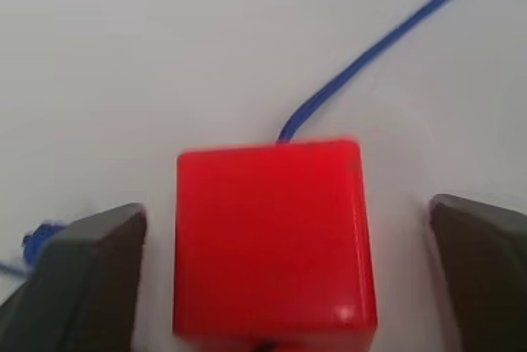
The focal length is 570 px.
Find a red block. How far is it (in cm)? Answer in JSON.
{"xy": [273, 237], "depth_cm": 9.0}
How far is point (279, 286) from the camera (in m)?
0.086
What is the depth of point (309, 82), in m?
0.129
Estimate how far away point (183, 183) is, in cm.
9.1
